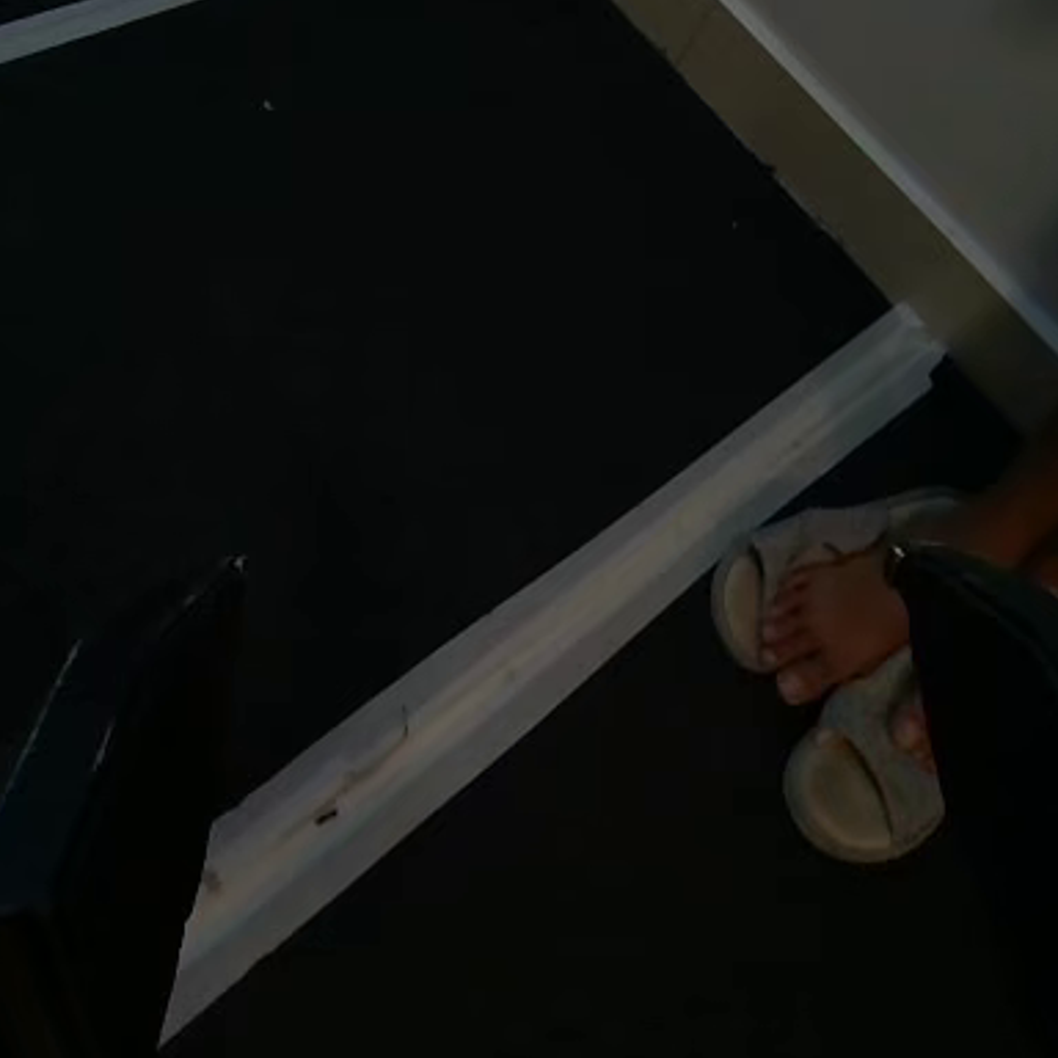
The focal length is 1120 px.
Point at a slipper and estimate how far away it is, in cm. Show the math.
Pixel: (863, 803)
Edges: (783, 779), (904, 752)
Apparent size = sqrt((904 - 783)^2 + (779 - 752)^2) = 124 px
True size: about 9.5 cm
Distance = focal length * true size / apparent size = 1120 * 9.5 / 124 = 85.8 cm
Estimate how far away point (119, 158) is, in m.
0.941
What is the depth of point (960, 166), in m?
1.007
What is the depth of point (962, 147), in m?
0.996
